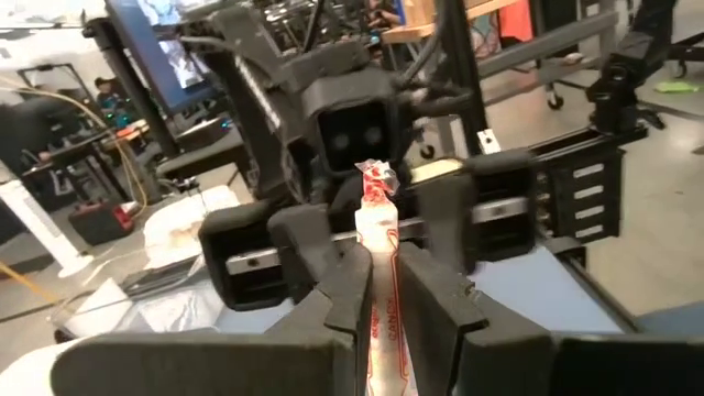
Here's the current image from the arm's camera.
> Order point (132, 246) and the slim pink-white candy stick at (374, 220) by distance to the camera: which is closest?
the slim pink-white candy stick at (374, 220)
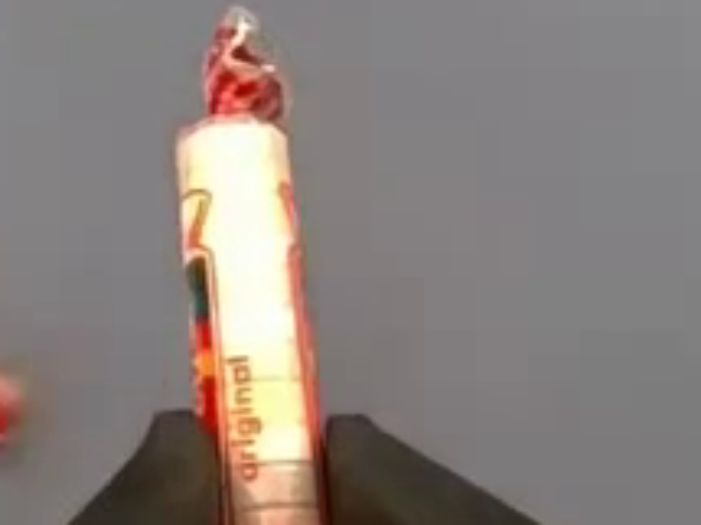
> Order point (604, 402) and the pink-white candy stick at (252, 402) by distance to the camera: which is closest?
the pink-white candy stick at (252, 402)
